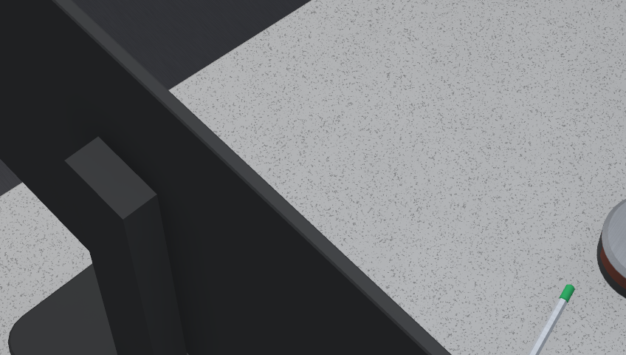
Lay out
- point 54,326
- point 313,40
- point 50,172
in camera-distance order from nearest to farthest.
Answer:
point 50,172
point 54,326
point 313,40

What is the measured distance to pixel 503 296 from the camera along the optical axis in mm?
1150

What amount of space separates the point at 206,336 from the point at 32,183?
0.683ft

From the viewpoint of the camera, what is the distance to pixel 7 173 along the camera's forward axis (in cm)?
211.5

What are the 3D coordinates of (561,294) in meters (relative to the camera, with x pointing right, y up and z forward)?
(0.188, -0.088, 1.144)

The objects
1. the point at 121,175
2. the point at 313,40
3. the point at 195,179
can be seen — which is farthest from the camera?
the point at 313,40

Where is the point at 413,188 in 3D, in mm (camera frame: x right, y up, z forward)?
(80, -9, 1205)

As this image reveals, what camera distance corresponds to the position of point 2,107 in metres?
1.039

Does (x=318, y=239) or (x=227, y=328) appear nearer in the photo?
(x=318, y=239)

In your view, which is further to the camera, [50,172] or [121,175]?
[50,172]

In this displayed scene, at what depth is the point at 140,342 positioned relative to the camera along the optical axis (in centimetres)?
101.8

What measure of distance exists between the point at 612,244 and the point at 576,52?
21.0 cm

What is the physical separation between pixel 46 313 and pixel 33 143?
164mm

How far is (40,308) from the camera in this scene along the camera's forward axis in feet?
3.739

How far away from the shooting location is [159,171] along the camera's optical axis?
2.784 feet

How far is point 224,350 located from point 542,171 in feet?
1.181

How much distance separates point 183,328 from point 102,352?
127mm

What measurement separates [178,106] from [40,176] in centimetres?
32.7

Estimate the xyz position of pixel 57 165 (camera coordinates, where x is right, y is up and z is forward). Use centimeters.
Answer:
(-17.1, 0.8, 101.6)

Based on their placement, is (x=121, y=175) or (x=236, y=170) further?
(x=121, y=175)

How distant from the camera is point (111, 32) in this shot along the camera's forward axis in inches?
88.54

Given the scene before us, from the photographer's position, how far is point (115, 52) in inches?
31.25

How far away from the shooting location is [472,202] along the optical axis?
1.197m
